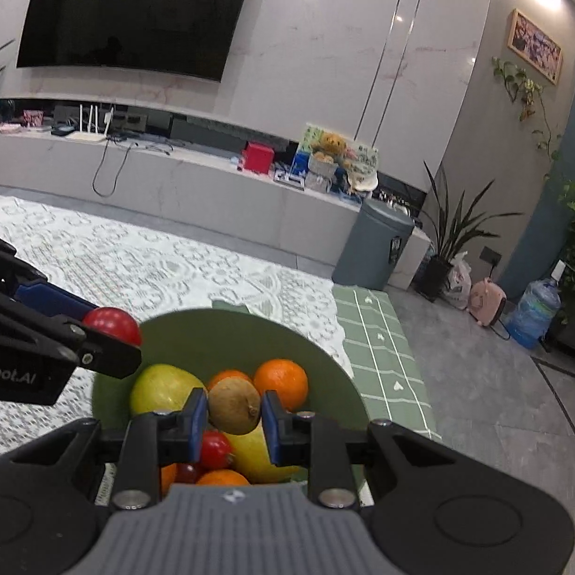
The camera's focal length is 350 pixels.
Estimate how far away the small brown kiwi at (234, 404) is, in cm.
14.7
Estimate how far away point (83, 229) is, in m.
0.532
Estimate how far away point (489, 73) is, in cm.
116.0
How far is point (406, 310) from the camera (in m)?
1.535
